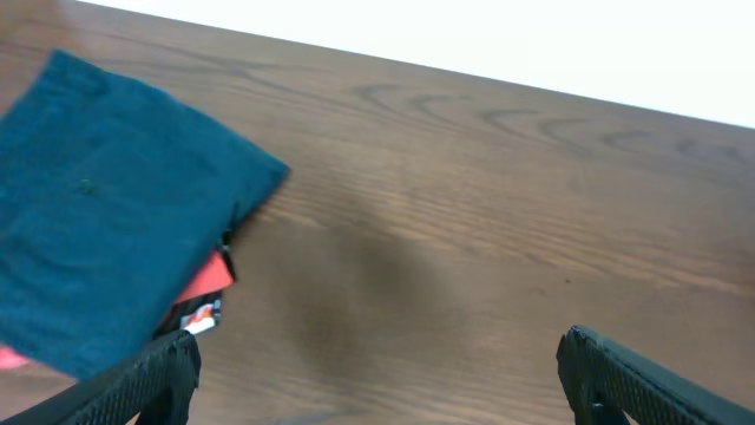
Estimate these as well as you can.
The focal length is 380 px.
axial distance tip to the navy cloth at pixel (132, 177): 9.7 inches
side shift to align with the navy cloth at pixel (132, 177): Left by 8.7 inches
